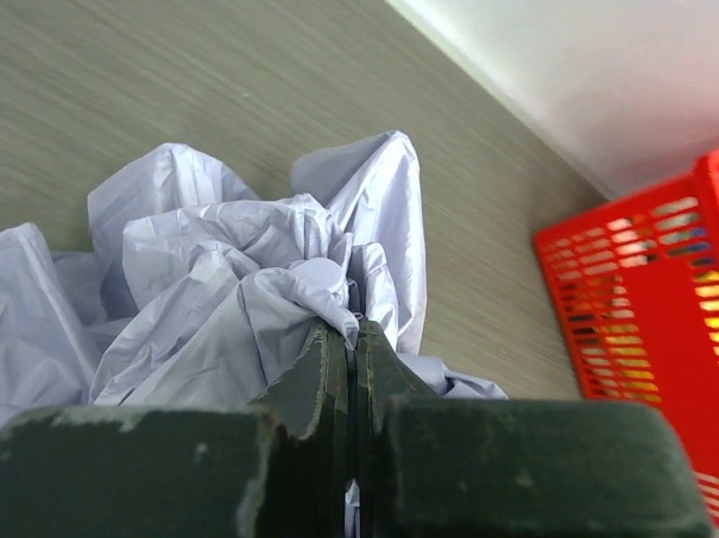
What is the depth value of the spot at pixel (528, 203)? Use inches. About 25.3in.
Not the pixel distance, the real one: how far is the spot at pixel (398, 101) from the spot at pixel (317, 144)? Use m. Approximately 0.132m.
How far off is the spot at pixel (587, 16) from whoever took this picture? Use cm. It's about 54.8cm away.
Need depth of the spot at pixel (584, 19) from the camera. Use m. 0.552m from the camera.
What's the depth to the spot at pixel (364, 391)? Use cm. 8.9cm.
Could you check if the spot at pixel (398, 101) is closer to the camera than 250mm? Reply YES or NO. NO
